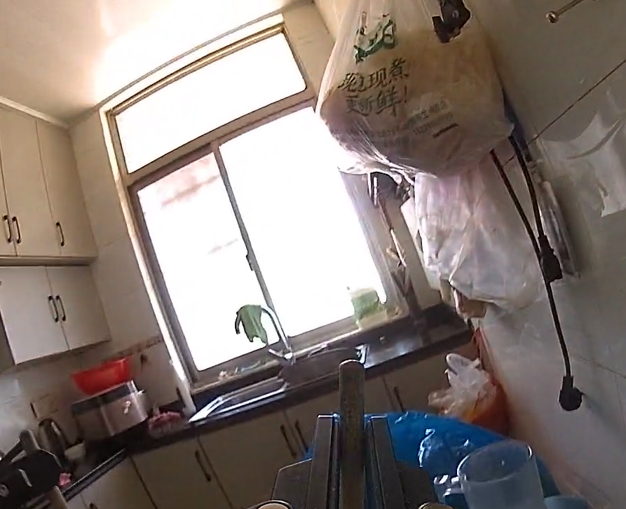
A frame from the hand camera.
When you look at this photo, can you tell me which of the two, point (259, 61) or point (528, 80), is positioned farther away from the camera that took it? point (259, 61)
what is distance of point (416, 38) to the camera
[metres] 0.45
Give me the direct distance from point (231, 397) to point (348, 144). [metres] 1.48
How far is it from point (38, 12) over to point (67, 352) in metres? 1.57
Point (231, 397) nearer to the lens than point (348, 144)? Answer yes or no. no
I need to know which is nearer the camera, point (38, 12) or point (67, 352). point (38, 12)
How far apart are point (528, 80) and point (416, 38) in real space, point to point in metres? 0.13
